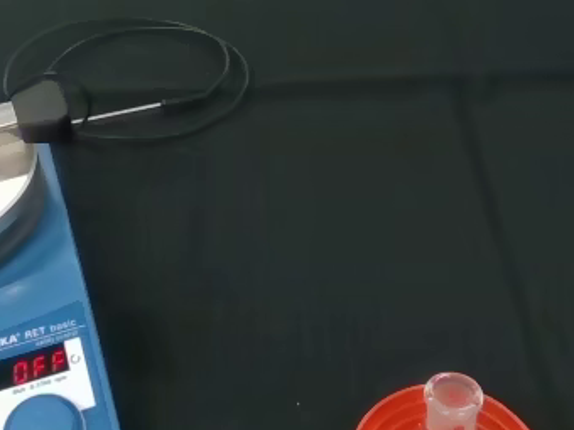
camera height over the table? approximately 49 cm
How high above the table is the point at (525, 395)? approximately 0 cm
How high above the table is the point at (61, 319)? approximately 5 cm
